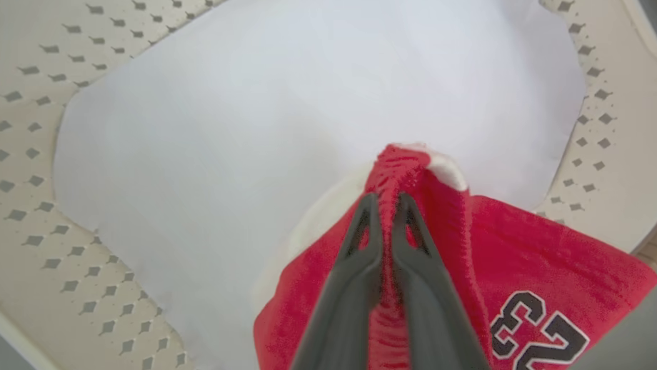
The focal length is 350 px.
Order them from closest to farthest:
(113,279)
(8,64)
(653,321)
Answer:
1. (8,64)
2. (113,279)
3. (653,321)

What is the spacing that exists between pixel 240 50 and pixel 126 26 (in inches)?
2.31

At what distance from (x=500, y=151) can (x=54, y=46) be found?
24.9 centimetres

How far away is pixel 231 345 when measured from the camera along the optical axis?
224 millimetres

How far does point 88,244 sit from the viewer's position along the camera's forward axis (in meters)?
0.19

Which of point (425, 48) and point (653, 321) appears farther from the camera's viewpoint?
point (653, 321)

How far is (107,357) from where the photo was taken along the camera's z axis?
16.7 centimetres

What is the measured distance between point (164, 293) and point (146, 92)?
11.6cm

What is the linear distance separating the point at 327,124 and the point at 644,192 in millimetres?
170

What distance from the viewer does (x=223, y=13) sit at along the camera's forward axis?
0.682ft

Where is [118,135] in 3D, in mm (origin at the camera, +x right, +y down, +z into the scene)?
(-115, -28, 208)

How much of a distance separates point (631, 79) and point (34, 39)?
27.8 cm

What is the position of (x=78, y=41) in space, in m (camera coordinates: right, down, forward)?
(-0.124, -0.072, 0.185)

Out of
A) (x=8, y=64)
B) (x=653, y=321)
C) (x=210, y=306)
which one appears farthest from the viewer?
(x=653, y=321)

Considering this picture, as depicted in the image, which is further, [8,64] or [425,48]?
[425,48]

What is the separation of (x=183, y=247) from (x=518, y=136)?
0.22 metres

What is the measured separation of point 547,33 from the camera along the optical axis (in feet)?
0.58

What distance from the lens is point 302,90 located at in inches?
8.53

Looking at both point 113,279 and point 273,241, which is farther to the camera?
point 273,241

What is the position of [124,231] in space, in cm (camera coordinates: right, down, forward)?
(-11.3, 2.6, 21.0)

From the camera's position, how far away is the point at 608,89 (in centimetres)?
15.7

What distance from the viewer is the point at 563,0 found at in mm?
157

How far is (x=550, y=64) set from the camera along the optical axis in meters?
0.18
